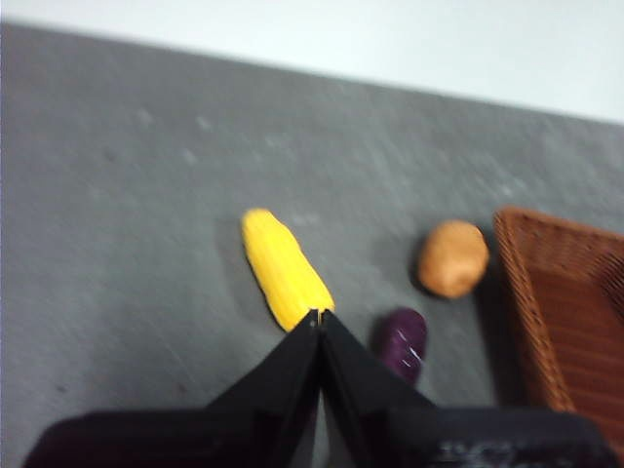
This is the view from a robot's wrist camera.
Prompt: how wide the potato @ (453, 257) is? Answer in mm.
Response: 59

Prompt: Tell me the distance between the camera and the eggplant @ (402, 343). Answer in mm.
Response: 330

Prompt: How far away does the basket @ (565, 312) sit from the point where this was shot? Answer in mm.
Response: 457

